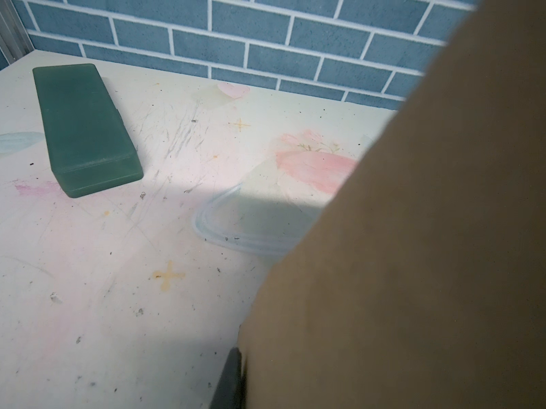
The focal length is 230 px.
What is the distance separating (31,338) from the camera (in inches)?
4.76

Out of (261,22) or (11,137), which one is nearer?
(11,137)

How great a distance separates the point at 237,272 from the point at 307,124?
0.249 meters

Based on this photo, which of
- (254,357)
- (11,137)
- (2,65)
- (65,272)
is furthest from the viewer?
(2,65)

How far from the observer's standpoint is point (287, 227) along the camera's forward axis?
223 millimetres

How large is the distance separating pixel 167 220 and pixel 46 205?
105 mm

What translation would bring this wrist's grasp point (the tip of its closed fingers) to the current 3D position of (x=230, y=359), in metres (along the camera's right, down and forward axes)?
(-0.004, -0.005, -0.009)

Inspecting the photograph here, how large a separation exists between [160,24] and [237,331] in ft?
1.440

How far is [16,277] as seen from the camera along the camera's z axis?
140 mm

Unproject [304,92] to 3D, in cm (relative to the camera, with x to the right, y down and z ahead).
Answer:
(5.5, -19.2, 45.3)

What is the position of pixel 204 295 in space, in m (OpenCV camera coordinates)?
(-0.052, 0.065, 0.164)

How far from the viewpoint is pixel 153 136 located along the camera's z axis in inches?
10.53

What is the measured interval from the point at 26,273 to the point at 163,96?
0.871 ft

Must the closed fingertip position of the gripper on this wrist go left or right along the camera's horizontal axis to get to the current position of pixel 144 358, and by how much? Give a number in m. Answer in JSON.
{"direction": "left", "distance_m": 0.070}

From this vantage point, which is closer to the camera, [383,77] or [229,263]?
[229,263]

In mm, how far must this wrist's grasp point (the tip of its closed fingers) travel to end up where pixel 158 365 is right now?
81

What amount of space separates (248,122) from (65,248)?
0.822 feet

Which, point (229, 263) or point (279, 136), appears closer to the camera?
point (229, 263)

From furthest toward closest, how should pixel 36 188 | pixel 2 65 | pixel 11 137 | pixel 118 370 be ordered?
1. pixel 2 65
2. pixel 11 137
3. pixel 36 188
4. pixel 118 370

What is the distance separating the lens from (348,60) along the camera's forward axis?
42.2cm

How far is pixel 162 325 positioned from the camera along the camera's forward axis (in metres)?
0.144

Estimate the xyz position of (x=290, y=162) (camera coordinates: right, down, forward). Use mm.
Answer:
(19, -46, 290)

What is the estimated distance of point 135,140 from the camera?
0.257 metres

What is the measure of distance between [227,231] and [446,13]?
0.441 meters

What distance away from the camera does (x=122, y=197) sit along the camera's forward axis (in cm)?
20.2

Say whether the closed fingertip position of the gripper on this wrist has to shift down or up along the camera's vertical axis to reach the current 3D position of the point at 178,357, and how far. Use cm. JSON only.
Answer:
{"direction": "down", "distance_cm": 3.4}

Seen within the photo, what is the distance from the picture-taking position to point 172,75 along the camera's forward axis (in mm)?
370
